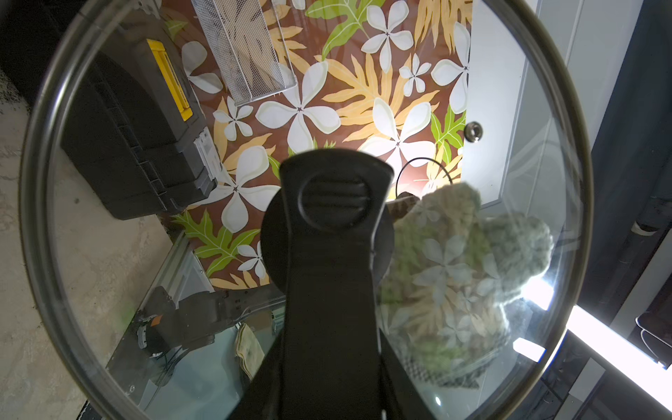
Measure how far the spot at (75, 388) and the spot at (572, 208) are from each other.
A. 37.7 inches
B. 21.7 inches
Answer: B.
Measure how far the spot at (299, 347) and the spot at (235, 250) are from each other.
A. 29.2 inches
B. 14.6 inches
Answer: A.
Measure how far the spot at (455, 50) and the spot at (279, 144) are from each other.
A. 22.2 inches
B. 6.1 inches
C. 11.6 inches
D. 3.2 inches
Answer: A.
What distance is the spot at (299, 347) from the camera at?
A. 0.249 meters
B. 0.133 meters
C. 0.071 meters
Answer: C.
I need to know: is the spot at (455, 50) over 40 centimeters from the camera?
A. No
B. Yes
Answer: B.
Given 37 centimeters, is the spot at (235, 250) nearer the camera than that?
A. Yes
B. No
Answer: B.
